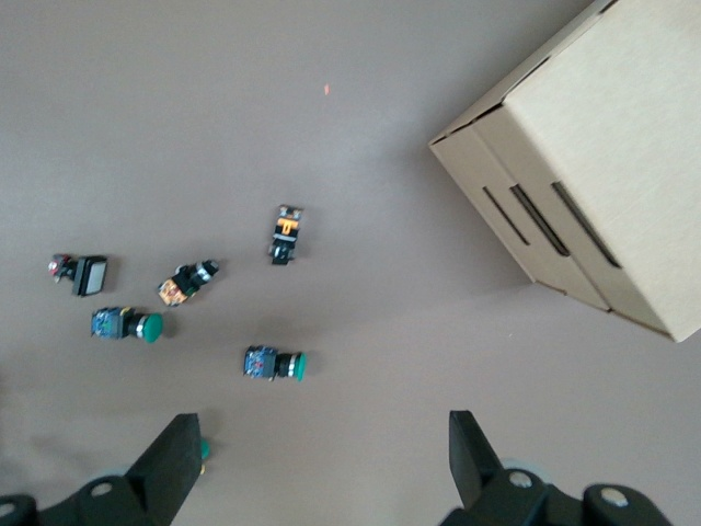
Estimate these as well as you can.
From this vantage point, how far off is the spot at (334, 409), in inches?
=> About 23.7 in.
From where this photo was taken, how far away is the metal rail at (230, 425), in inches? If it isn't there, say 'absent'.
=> absent
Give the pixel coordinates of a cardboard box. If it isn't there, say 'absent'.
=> (592, 153)
